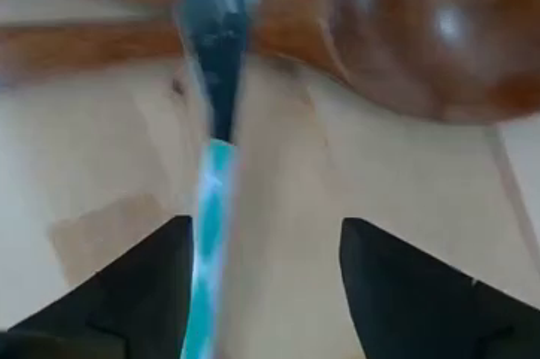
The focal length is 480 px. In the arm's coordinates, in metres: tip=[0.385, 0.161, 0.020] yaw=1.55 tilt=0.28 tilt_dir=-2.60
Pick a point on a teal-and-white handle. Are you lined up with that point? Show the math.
Teal-and-white handle: pixel (209, 203)
Where the gripper would land: (276, 207)
Gap right in the image ≈ -0.018 m
Gap up in the image ≈ 0.004 m
Image right, in the arm's axes = (cos(yaw), sin(yaw)) = (cos(1.55), sin(1.55)) = (0.021, 1.000)
Image up, in the arm's axes = (-sin(yaw), cos(yaw)) = (-1.000, 0.021)
Move = gap right × image right + gap up × image up = -0.018 × (0.021, 1.000) + 0.004 × (-1.000, 0.021) = (-0.004, -0.018) m
Goal = tip + move = (0.385, 0.161) + (-0.004, -0.018) = (0.381, 0.143) m
Length of the move = √((-0.004)² + (-0.018)²) = 0.018 m
Lined up (within 0.02 m)? 0.018 < 0.02, so yes
